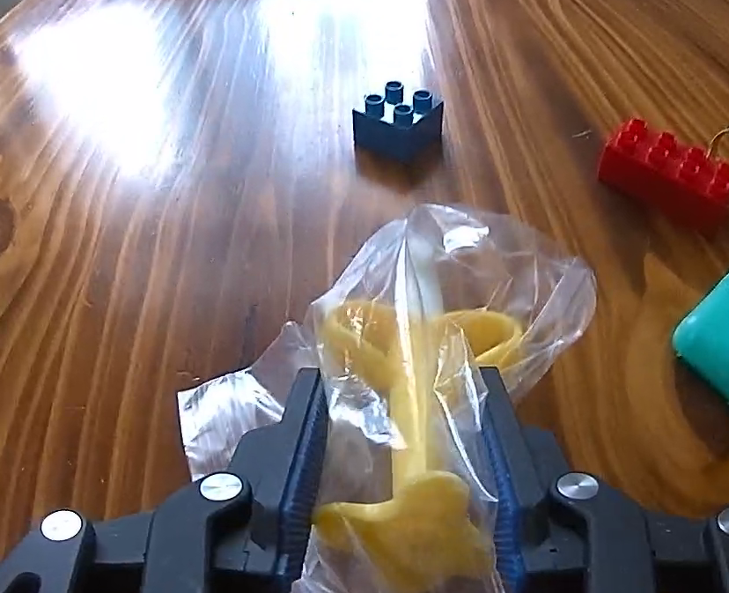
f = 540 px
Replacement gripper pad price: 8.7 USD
how far away is pixel x=589, y=556 from the camera in this shot
[cm] 6.4cm
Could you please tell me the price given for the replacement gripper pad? 8.7 USD
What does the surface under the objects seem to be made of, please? It seems to be made of varnished wood.
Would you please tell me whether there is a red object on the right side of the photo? Yes, there is.
I'd like to know which is nearer the camera: pixel x=183, y=135 or pixel x=283, y=202. pixel x=283, y=202
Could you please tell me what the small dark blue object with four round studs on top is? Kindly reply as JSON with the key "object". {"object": "toy building block"}
Depth check: which is nearer the camera, the spot near x=50, y=273 or pixel x=99, y=420? pixel x=99, y=420
